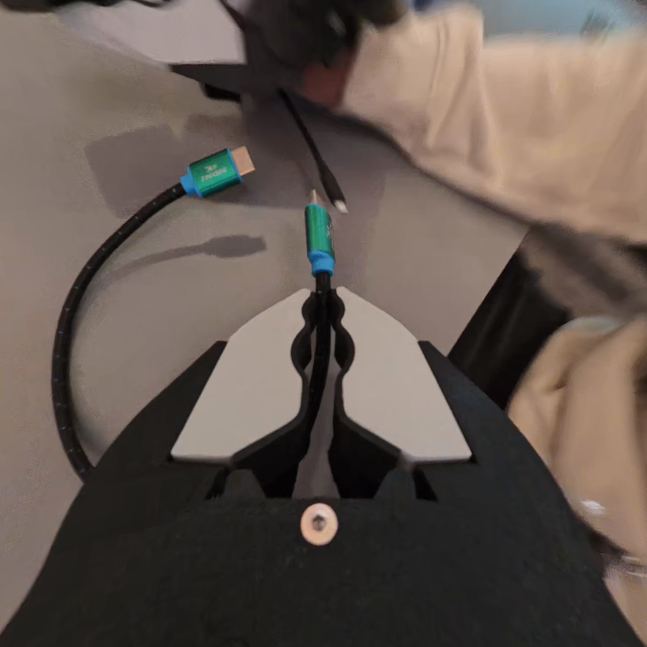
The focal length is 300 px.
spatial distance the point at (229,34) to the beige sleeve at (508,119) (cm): 20.1
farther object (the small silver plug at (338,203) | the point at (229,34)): small silver plug at (338,203)
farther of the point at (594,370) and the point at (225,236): point at (594,370)
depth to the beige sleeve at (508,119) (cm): 22.2
